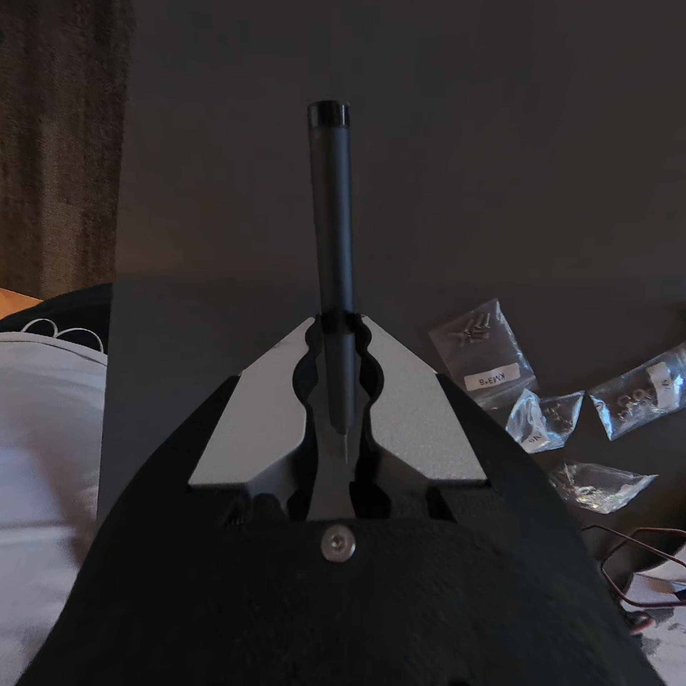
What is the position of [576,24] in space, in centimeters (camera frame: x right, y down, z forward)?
(9.8, -13.4, 12.1)

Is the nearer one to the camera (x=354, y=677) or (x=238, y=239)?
(x=354, y=677)

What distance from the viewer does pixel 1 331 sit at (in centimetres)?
29.3

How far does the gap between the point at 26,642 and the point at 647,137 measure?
0.455 m

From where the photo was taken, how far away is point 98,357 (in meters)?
0.305

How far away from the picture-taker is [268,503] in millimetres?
59

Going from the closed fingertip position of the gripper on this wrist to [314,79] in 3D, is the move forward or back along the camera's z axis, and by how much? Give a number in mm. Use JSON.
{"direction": "back", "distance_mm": 23}

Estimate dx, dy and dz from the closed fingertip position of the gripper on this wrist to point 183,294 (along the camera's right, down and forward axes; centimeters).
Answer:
(-8.8, -1.4, 0.8)

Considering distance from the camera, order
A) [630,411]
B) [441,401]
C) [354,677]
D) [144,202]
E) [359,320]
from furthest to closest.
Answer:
[630,411] > [144,202] > [359,320] > [441,401] > [354,677]

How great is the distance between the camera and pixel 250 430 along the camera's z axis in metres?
0.076

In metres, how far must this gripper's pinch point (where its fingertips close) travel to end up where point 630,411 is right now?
0.183

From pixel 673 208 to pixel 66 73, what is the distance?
167.8 cm

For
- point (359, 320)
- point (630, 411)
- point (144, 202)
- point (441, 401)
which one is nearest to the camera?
point (441, 401)

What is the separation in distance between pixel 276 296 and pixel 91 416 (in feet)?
0.599

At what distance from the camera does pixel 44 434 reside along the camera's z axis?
207 millimetres

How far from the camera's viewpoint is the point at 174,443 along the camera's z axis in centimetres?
7.2

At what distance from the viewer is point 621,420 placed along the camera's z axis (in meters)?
0.175

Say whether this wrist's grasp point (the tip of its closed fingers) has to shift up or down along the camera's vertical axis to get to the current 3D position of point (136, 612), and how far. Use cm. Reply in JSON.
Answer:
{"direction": "down", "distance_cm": 5.3}

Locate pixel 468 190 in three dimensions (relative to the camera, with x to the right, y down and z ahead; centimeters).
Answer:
(6.2, -7.5, 14.1)

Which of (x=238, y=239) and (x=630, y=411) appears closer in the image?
(x=238, y=239)

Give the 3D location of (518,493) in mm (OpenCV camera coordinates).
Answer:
(37, 32, 61)

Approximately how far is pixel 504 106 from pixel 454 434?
0.149 metres

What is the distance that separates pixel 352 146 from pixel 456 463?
0.142 m

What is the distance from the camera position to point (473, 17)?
0.399ft

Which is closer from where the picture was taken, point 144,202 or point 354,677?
point 354,677

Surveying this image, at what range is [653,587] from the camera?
212 millimetres

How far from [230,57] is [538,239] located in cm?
16.9
